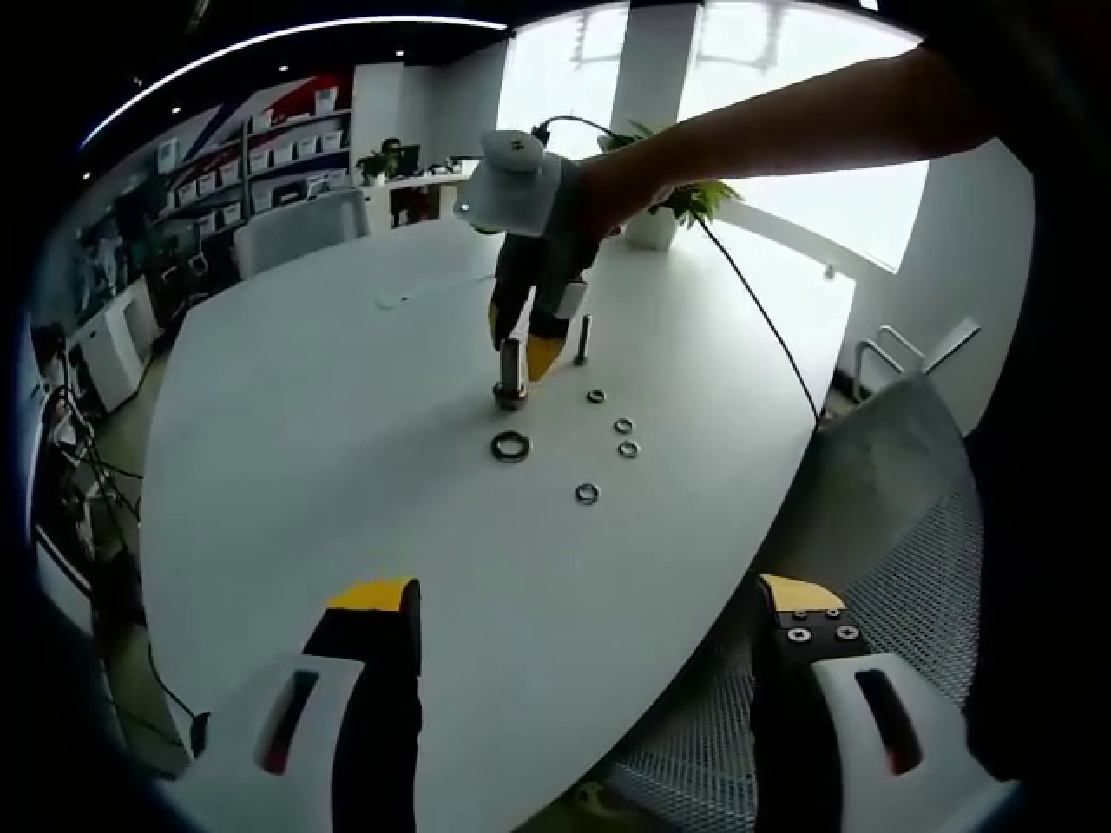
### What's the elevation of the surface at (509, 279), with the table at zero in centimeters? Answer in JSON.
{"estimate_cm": 11.8}

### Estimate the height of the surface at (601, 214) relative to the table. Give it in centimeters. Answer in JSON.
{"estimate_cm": 18.8}

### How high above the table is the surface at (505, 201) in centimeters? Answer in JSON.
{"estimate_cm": 19.8}

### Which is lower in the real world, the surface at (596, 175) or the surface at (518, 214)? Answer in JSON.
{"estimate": "surface at (518, 214)"}

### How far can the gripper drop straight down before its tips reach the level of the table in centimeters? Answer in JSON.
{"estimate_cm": 11.2}

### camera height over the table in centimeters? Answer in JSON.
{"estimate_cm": 23.2}

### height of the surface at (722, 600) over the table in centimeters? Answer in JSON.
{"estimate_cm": 0.0}

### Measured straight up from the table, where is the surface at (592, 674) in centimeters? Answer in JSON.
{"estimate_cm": 0.0}

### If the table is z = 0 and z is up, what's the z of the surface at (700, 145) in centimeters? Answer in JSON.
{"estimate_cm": 25.8}

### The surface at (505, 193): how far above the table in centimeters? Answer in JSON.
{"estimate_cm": 20.4}

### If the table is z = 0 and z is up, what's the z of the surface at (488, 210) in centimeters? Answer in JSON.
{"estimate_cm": 19.2}

